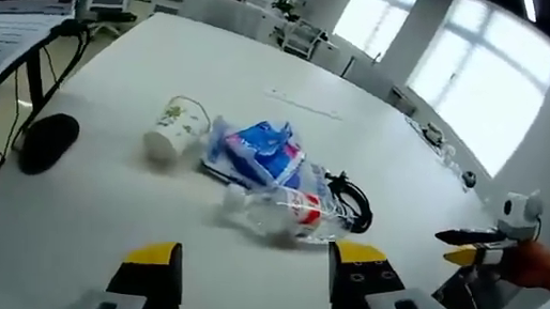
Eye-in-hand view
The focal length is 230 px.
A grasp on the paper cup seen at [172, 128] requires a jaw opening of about 2 inches.
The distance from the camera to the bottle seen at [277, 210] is 10 inches.
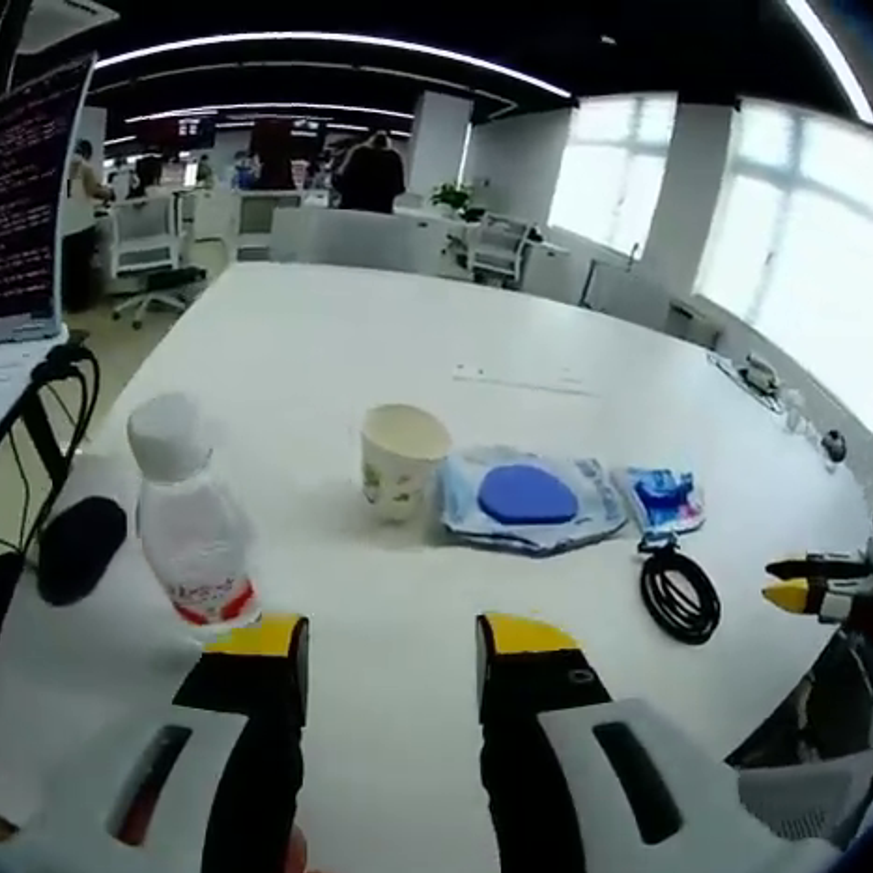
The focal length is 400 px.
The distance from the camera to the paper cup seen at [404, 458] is 11 inches.
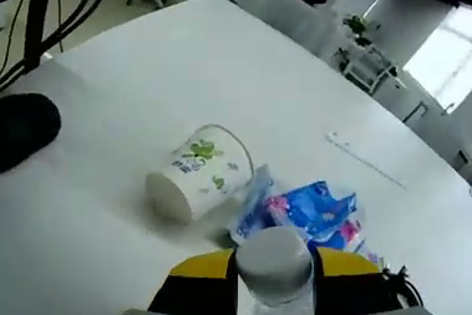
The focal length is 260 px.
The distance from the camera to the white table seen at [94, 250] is 6 inches.
